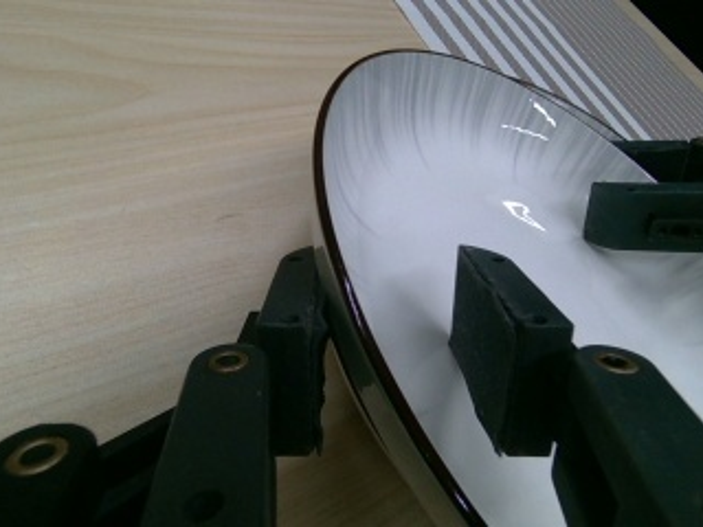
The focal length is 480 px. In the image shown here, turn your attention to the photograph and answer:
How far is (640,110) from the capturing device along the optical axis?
0.343 metres

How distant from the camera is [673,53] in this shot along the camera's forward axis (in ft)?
1.470

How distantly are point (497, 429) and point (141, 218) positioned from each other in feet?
0.385

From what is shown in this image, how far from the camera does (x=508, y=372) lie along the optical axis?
0.075m

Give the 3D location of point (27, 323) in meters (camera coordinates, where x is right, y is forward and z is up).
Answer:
(-0.080, 0.118, -0.015)

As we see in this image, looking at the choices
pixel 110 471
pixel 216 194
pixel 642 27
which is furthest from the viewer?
pixel 642 27

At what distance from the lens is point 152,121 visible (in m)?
0.165

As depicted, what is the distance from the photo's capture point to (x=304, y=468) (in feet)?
0.409

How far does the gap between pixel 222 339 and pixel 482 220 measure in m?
0.102

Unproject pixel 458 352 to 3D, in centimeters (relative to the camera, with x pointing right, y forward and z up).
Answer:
(2.4, 10.6, -2.0)

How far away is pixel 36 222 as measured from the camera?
0.131m

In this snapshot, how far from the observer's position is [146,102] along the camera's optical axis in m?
0.169

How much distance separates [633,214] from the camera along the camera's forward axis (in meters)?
0.165

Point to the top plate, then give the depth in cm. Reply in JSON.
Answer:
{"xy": [501, 231], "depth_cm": 17.9}

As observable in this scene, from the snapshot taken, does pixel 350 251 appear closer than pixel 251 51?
Yes

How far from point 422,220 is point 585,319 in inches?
2.73

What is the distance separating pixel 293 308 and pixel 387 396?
0.021 m

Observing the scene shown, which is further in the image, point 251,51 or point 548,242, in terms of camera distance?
point 251,51
